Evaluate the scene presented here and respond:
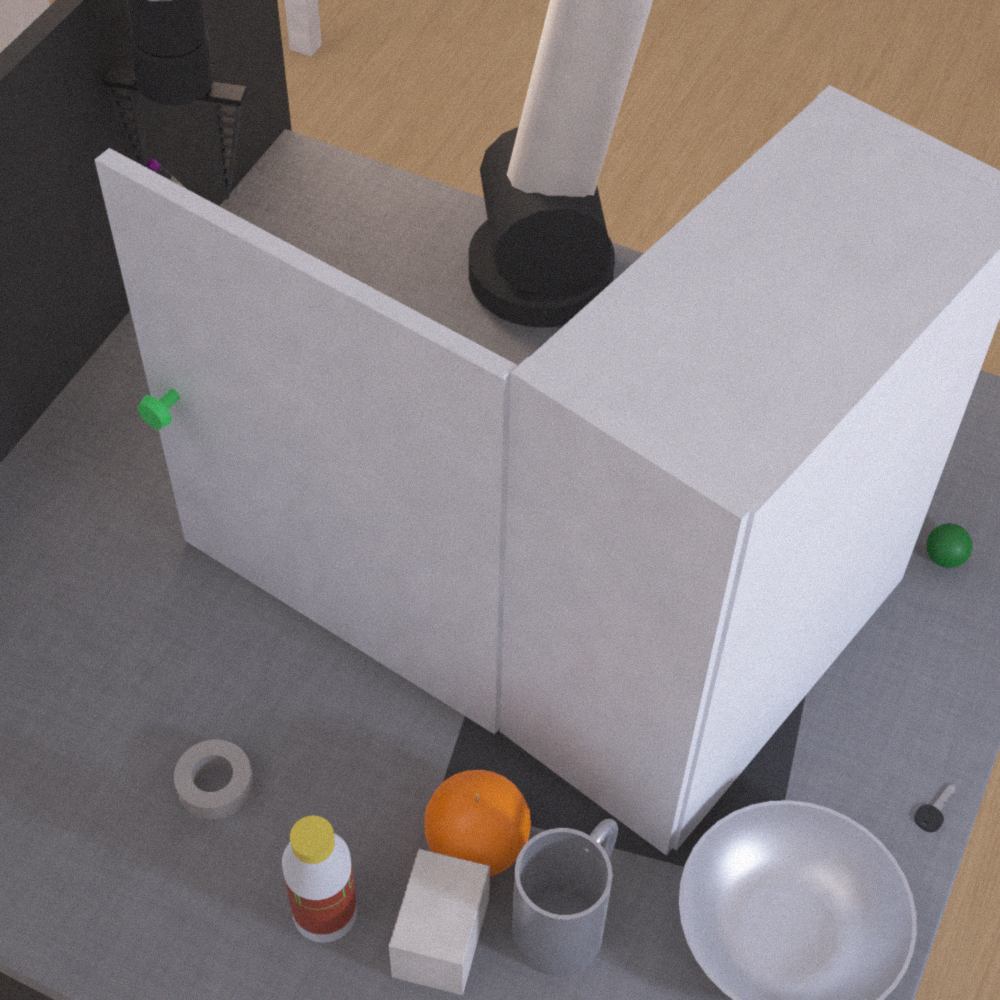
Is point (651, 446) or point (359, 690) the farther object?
point (359, 690)

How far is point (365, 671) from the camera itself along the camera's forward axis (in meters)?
1.361

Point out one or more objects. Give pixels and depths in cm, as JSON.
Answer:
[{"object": "ball", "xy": [949, 545], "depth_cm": 140.4}, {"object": "box", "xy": [439, 921], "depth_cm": 116.9}]

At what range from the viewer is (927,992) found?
2118mm

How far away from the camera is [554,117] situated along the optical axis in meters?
1.431

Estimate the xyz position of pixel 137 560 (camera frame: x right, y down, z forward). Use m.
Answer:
(-0.312, 0.052, 1.424)

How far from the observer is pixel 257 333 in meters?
1.115

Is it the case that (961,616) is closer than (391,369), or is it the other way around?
(391,369)

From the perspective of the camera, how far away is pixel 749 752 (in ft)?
4.240

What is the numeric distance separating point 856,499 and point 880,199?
0.198 meters

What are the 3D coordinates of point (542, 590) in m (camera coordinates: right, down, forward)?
(0.029, 0.062, 1.127)

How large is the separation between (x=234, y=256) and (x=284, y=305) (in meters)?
0.045

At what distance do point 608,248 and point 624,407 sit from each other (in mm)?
594

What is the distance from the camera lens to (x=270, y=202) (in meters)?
1.692

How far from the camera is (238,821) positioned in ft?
4.196

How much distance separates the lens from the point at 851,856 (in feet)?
4.077

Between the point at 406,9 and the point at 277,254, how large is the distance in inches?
95.36

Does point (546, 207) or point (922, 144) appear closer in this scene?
point (922, 144)
